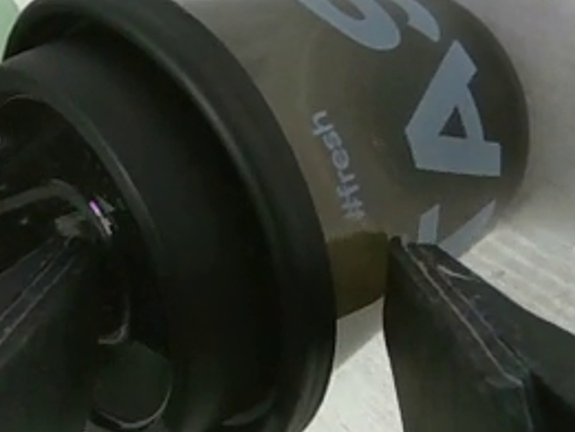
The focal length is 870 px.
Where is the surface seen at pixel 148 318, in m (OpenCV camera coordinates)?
(-0.021, 0.015, 0.134)

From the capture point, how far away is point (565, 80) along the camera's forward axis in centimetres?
18.9

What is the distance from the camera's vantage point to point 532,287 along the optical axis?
0.21m

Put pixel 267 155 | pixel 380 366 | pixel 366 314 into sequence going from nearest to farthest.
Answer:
pixel 267 155 < pixel 366 314 < pixel 380 366

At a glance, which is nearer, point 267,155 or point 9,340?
point 9,340

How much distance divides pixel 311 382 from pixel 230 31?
0.06 meters

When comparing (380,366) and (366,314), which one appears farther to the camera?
(380,366)

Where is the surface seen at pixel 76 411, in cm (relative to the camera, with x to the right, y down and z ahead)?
(-3.2, 2.9, 13.2)

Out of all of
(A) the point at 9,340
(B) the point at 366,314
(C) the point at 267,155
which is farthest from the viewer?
(B) the point at 366,314

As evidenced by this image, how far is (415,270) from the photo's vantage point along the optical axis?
13.3 cm

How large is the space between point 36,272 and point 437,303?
55mm

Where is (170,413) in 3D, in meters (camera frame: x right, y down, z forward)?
(-0.018, 0.030, 0.137)

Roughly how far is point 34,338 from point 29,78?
47mm

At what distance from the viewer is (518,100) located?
19.3 centimetres

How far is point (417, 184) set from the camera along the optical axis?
0.15 m

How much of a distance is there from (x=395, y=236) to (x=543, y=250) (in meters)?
0.07

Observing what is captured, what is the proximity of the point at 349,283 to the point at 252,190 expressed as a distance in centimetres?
2.4

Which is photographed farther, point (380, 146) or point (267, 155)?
point (380, 146)

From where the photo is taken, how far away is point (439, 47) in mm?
175

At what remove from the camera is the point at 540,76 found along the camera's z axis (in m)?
0.19

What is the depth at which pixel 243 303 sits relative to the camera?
0.13 metres

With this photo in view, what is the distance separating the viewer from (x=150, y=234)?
12.3 cm
